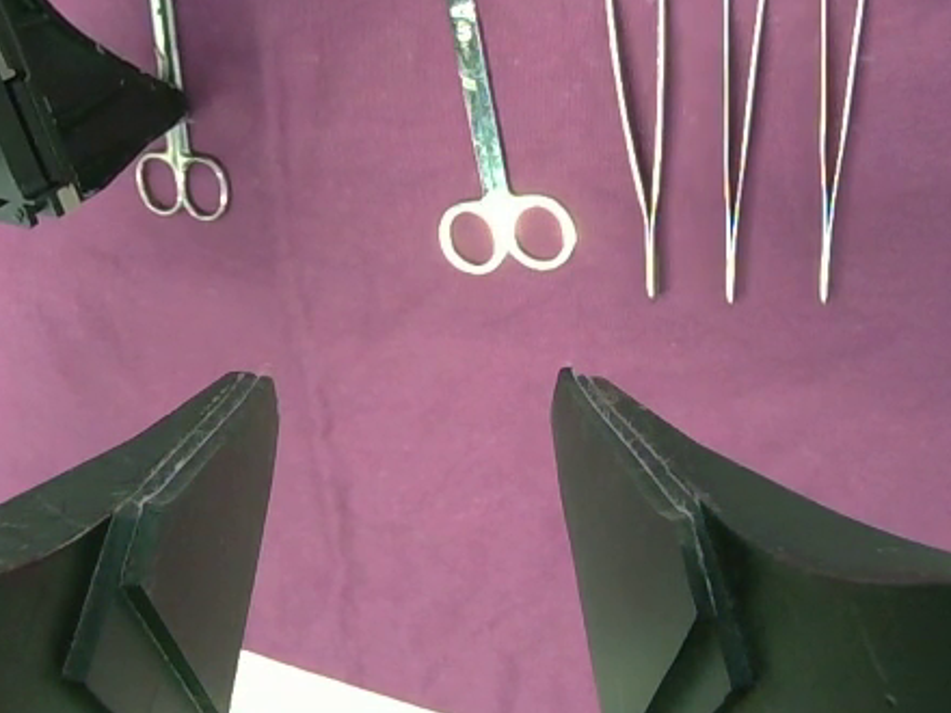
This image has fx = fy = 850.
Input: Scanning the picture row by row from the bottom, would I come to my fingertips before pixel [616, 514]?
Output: No.
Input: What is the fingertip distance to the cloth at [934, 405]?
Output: ~8.1 inches.
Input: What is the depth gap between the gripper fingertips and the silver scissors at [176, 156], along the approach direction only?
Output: ~7.8 inches.
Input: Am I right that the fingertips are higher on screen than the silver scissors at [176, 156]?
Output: No.
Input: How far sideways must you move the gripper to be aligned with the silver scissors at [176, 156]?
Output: Left 4.0 inches.
